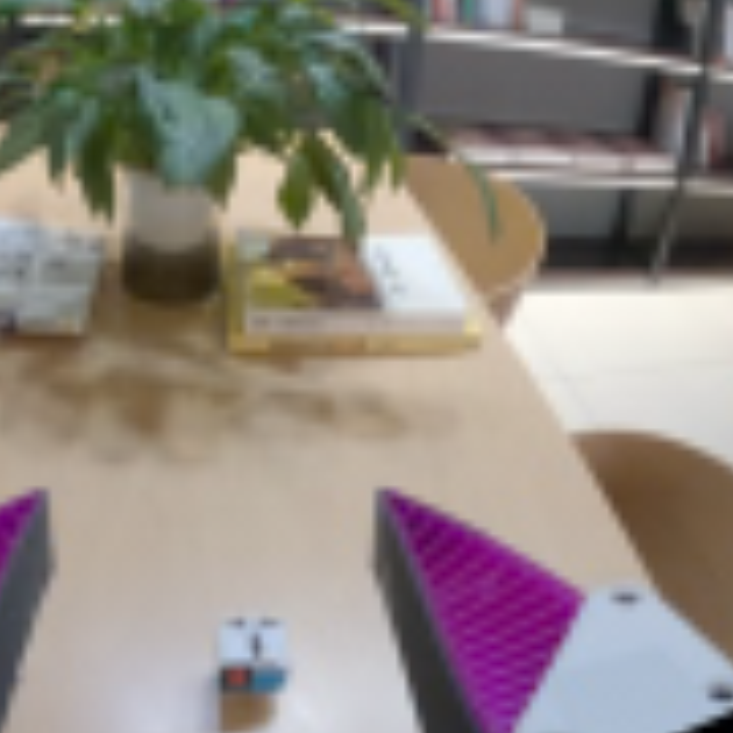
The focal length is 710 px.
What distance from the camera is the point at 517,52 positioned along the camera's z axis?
220.1cm

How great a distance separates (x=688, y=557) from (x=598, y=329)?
1.744 meters

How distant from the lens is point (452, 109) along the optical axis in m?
2.273

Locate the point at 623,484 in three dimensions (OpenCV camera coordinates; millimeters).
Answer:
(243, 117, 631)

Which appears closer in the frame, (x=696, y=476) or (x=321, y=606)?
(x=321, y=606)

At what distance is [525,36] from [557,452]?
171.2 centimetres

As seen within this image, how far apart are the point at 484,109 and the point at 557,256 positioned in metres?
0.589

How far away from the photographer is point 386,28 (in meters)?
1.764

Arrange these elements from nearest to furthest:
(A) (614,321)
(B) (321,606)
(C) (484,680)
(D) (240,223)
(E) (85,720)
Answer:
(C) (484,680) < (E) (85,720) < (B) (321,606) < (D) (240,223) < (A) (614,321)

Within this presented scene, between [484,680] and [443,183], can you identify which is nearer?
[484,680]

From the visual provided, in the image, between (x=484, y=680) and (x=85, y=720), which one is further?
(x=85, y=720)

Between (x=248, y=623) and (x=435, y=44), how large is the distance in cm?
212.5

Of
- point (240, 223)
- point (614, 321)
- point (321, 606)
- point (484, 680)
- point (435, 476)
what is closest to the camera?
point (484, 680)

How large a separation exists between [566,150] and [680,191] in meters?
0.497

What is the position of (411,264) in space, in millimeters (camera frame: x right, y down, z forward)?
(46, -99, 707)

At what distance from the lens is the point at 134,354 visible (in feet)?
1.929

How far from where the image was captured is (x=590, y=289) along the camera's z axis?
2.449 metres

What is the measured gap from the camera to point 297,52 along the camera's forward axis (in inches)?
18.49

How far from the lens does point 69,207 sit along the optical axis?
0.800 meters

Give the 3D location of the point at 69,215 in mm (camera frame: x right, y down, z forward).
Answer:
(-350, -174, 780)

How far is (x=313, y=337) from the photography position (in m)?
0.620

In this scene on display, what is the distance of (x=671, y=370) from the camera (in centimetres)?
209.2

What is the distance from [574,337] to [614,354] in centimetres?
14.3
